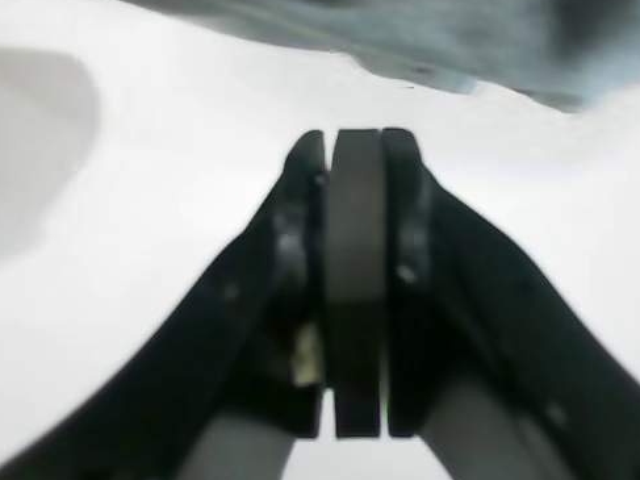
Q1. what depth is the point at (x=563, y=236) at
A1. 11.1 in

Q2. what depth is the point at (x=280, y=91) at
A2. 7.5 in

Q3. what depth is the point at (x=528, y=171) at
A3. 9.9 in

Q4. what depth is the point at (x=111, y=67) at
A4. 6.6 in

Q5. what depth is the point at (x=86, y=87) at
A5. 6.6 in

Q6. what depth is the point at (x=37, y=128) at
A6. 6.5 in

